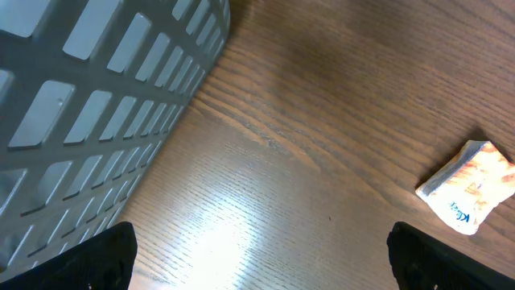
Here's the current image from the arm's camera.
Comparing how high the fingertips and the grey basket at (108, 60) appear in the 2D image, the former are lower.
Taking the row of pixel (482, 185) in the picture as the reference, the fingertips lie below it.
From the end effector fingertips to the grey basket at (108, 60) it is 9.0 centimetres.
